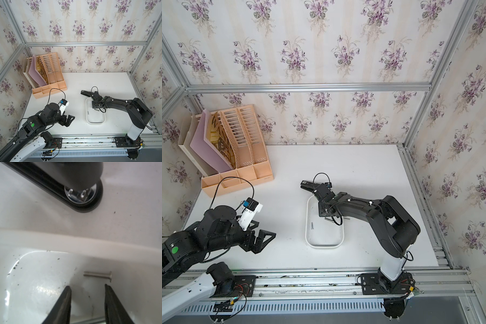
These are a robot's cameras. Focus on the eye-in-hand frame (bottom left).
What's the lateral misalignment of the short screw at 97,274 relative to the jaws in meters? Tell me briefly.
Approximately 0.012 m to the right.
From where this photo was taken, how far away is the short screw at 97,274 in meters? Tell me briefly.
0.096 m or so.
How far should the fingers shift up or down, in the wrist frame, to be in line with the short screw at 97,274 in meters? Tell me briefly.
A correction of 0.013 m up.
